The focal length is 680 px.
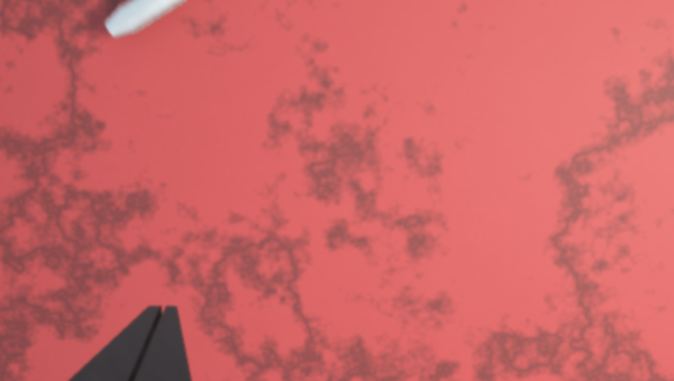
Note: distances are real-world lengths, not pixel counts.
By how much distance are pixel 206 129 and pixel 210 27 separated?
35 mm

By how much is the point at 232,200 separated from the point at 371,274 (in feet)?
0.188

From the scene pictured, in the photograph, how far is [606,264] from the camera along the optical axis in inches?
10.02

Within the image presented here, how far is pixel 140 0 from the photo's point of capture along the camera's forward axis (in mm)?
213

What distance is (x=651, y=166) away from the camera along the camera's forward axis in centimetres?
24.7

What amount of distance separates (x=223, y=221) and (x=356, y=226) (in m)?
0.047

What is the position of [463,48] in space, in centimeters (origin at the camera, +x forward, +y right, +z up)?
(23.3, 4.3, 4.9)

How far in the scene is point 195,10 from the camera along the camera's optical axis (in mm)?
224

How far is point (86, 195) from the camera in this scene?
0.777 feet

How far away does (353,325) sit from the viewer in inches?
10.01

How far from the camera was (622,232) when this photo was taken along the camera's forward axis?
252mm

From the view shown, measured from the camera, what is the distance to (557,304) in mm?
257

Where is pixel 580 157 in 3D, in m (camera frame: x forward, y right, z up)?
(0.244, 0.086, 0.012)
